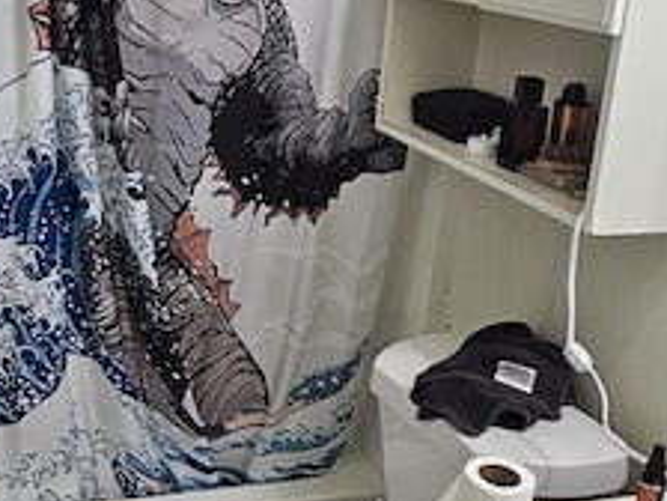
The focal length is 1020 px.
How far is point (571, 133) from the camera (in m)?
1.456
